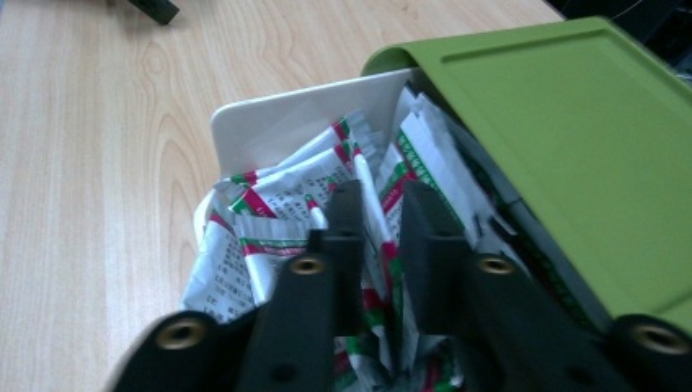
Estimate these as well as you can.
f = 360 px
Estimate depth: the spot at pixel [356, 43]. Answer in m.
0.37m
Estimate depth: the spot at pixel [549, 222]. Answer in m.
0.11m
Estimate depth: the spot at pixel [593, 154]. Answer in m.
0.14m
